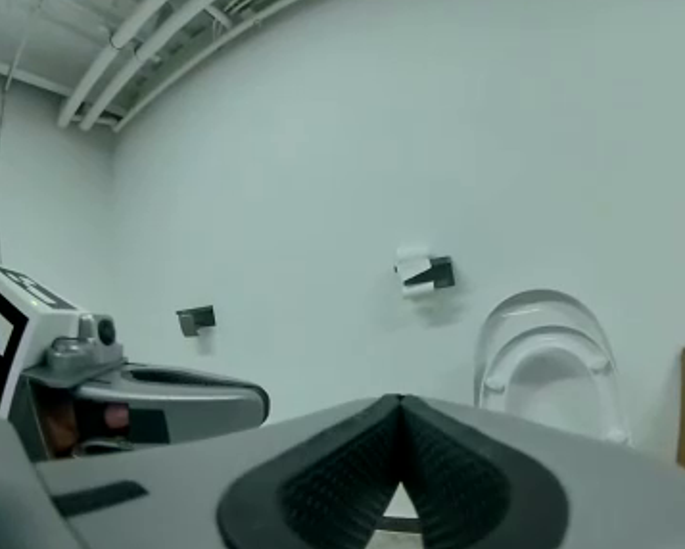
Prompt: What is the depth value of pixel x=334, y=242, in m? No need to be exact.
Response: Around 1.10 m.

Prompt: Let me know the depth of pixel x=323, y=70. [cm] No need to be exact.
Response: Roughly 112 cm from the viewpoint.

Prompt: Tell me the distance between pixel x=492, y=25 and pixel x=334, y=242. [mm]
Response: 1056 mm

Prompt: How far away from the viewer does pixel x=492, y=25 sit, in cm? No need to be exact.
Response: It's roughly 78 cm from the lens.

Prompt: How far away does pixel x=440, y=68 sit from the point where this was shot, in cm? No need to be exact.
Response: Around 88 cm.

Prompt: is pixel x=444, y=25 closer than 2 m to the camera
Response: Yes

